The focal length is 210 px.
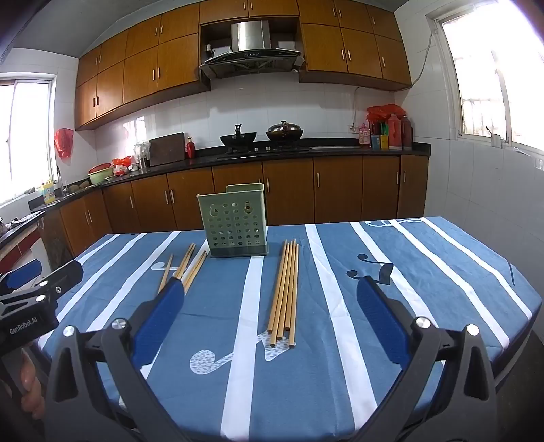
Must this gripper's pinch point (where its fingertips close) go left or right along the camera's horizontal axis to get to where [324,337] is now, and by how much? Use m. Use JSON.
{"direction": "right", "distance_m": 0.067}

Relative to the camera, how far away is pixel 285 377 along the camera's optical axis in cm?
18.3

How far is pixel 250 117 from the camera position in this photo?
1832 mm

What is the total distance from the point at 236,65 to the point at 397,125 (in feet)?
5.021

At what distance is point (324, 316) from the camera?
10.49 inches

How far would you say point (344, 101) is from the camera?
1788 mm

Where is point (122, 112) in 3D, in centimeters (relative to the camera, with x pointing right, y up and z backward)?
(-157.6, 115.5, -156.9)

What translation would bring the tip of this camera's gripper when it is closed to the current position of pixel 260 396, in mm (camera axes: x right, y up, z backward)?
(-12, -146, -31)

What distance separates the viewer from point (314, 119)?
1.861 metres

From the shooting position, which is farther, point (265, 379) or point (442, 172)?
point (442, 172)

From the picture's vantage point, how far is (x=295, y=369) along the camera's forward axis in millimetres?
192

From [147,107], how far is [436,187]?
2.984 m

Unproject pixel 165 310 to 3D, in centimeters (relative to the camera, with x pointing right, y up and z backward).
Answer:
(-4.9, -4.1, -8.2)

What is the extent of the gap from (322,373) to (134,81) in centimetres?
225.4

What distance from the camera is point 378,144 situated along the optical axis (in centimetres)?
176.8

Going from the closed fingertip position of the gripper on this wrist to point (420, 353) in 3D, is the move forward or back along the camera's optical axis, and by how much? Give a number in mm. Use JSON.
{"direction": "back", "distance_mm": 83}

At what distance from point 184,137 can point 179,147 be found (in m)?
0.110

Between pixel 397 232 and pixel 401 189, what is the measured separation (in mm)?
1375

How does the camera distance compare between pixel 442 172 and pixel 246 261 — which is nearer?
pixel 246 261

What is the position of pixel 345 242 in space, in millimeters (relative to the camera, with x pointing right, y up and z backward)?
(172, -49, -462)

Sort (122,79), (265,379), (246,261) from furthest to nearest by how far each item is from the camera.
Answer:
(122,79), (246,261), (265,379)

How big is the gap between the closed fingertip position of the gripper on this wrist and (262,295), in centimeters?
20.9

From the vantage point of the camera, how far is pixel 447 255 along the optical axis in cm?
34.8

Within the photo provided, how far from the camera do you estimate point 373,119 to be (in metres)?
1.744

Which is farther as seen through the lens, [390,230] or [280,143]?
[280,143]

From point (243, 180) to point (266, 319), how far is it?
4.329 ft

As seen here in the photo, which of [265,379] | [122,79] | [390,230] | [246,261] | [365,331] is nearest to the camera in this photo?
[265,379]
